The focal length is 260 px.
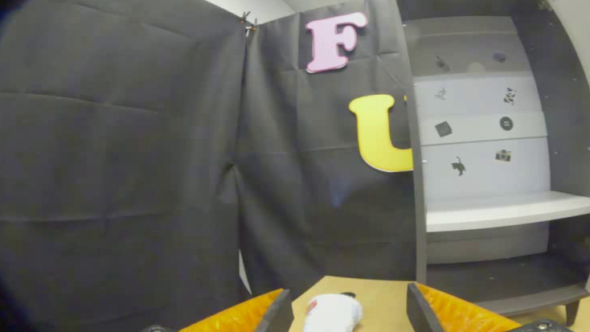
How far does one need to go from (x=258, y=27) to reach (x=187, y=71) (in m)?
0.561

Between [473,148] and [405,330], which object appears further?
[473,148]

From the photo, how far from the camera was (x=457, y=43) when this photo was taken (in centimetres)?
58.8

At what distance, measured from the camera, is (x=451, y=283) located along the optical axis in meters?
0.449

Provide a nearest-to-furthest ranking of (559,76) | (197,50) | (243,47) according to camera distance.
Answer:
(559,76) < (197,50) < (243,47)

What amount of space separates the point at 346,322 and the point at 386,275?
442 mm

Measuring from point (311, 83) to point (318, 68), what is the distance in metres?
0.082

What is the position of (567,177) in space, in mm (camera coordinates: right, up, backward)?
(623, -36, -341)

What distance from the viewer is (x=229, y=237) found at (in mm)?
1061

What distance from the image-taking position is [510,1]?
38.3cm

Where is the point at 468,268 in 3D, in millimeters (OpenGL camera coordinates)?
(426, -308, -500)

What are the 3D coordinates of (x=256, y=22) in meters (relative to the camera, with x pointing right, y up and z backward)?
(-0.276, 0.960, -1.308)

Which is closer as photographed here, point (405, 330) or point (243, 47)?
point (405, 330)

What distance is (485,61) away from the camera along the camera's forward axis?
0.546 m

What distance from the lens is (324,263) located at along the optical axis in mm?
991

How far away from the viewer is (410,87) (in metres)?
0.381

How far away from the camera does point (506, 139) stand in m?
0.517

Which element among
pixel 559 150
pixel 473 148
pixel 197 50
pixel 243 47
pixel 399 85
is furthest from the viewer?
pixel 243 47

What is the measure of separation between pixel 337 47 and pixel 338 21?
0.177 meters

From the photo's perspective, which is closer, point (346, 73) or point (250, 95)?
point (346, 73)

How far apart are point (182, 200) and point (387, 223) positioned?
0.765m

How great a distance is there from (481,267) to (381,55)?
3.085ft

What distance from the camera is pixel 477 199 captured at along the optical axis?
0.532 m
